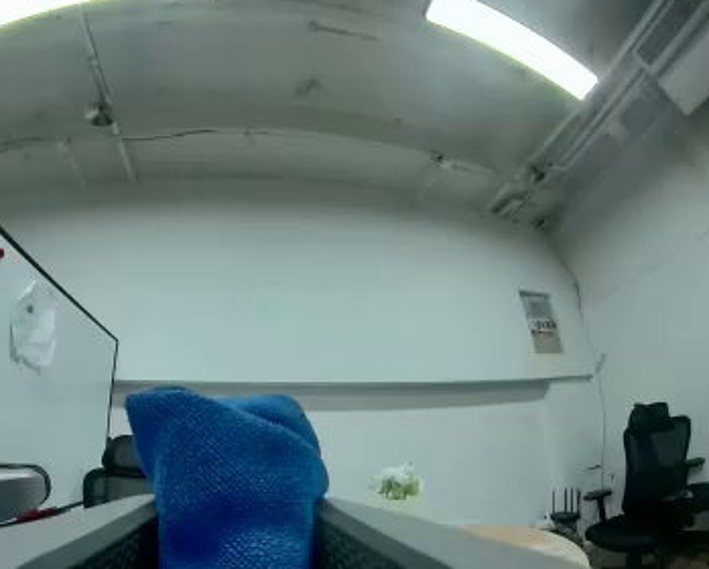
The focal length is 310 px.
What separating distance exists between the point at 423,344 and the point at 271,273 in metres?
1.097

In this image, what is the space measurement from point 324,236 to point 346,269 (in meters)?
0.293

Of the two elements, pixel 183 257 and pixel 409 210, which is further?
pixel 409 210

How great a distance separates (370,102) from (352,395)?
2.032m

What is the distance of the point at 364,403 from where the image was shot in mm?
1874

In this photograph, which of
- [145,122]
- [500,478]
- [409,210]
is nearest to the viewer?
[145,122]

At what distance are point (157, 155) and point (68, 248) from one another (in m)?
0.954

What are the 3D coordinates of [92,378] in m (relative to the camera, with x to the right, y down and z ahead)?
(-1.192, 0.401, 1.014)

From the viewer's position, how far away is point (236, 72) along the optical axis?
5.891ft

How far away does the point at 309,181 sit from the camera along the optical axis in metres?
2.464

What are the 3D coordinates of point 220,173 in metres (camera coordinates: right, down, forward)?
(-0.983, -0.905, 2.229)

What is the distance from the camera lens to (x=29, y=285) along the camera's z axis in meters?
0.634

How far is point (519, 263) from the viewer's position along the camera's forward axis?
286.0 cm

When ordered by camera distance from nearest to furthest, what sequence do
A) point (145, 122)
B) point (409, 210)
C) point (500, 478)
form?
point (145, 122)
point (500, 478)
point (409, 210)

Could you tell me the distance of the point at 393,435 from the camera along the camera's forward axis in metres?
1.837

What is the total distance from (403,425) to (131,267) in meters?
2.056

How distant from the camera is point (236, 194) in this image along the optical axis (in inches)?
85.76

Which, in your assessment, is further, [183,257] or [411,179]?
[411,179]

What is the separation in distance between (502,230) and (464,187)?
0.547m

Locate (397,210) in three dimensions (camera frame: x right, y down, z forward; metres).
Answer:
(0.352, -0.597, 2.612)

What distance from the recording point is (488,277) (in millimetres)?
2608

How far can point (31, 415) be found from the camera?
0.547 metres

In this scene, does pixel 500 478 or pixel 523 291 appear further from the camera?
pixel 523 291
